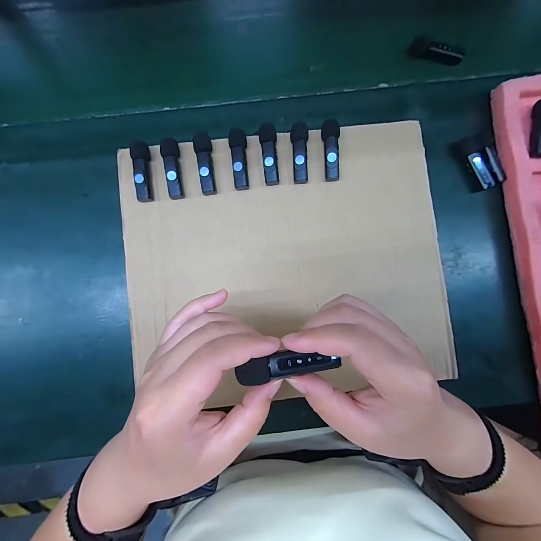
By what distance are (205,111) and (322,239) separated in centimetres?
22.6

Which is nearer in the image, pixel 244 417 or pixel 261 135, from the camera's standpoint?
pixel 244 417

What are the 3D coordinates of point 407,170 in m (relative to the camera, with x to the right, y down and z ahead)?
(0.158, -0.115, 0.299)

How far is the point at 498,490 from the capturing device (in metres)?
0.234

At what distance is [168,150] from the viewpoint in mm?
282

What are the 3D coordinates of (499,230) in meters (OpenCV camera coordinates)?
(0.285, -0.050, 0.323)

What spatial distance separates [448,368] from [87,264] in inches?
17.18

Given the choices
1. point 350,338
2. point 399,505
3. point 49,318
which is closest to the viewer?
point 350,338

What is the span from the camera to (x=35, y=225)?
31.6cm

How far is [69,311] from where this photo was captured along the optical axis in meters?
0.312

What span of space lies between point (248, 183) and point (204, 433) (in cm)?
23.5

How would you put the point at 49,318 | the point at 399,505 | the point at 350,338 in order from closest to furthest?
the point at 350,338, the point at 399,505, the point at 49,318

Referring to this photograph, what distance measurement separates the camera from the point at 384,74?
1.107ft

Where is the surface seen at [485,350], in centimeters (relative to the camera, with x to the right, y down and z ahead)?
(26.4, 9.8, 31.9)

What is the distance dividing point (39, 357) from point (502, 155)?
1.979 ft

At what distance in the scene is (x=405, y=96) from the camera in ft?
1.087

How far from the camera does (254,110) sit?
32.5 cm

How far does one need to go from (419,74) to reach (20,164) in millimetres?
515

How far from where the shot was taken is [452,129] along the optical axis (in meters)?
0.318

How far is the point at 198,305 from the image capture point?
193 mm

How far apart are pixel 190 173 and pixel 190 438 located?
0.258 m

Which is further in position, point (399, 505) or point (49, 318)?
point (49, 318)

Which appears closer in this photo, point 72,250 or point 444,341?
point 444,341
